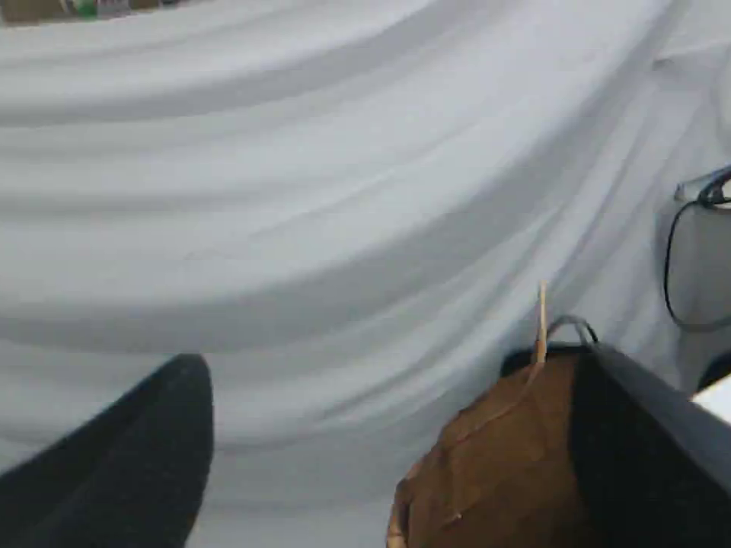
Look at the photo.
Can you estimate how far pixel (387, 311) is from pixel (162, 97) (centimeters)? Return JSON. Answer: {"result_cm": 54.4}
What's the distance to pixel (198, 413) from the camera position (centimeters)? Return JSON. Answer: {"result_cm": 11.4}
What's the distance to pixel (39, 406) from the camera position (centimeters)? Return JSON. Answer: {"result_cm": 108.4}
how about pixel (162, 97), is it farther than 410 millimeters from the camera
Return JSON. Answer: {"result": true}
